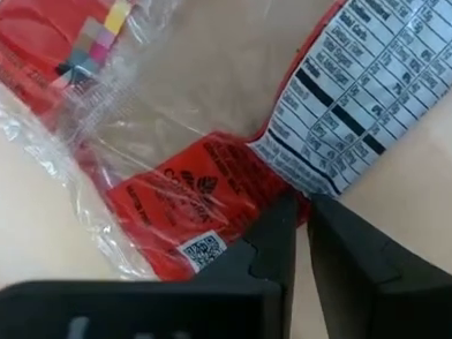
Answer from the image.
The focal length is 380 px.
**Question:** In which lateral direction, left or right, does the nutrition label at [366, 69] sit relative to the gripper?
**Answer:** right

